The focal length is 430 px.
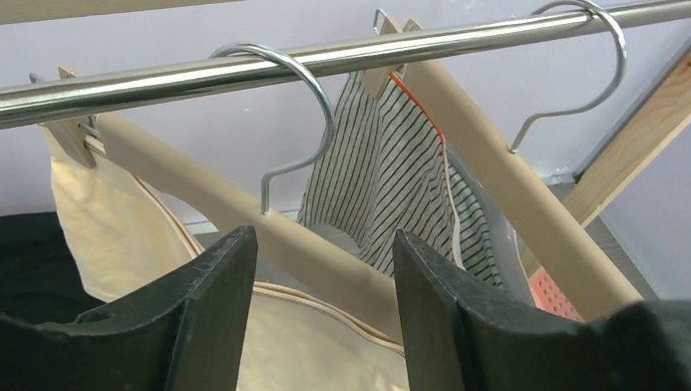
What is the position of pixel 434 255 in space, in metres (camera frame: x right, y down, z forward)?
(0.023, 0.016, 0.116)

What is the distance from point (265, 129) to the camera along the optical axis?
0.62m

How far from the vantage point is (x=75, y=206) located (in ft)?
0.65

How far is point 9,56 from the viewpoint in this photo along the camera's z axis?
17.27 inches

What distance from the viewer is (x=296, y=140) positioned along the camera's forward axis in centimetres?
65.1

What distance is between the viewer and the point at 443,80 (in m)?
0.23

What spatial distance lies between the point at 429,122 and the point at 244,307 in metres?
0.16

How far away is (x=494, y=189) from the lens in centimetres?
23.1

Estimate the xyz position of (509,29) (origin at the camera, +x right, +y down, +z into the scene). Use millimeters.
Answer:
(57, -58, 151)

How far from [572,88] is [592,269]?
0.63m

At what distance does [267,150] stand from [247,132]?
0.05 m

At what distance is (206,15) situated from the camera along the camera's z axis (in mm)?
464

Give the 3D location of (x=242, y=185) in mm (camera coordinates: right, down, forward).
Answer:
(-168, -17, 695)

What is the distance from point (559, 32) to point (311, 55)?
9.8 centimetres

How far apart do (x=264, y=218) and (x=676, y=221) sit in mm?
863

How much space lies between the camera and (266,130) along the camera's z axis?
0.62 m

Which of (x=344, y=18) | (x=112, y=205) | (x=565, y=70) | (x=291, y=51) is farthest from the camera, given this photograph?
(x=565, y=70)

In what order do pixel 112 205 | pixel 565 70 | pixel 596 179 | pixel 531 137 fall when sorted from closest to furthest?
1. pixel 112 205
2. pixel 596 179
3. pixel 565 70
4. pixel 531 137

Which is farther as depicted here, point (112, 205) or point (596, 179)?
point (596, 179)

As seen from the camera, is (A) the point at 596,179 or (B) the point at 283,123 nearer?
(A) the point at 596,179

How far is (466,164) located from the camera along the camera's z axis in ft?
0.79

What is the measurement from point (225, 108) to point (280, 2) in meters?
0.16

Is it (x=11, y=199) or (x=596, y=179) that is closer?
(x=596, y=179)
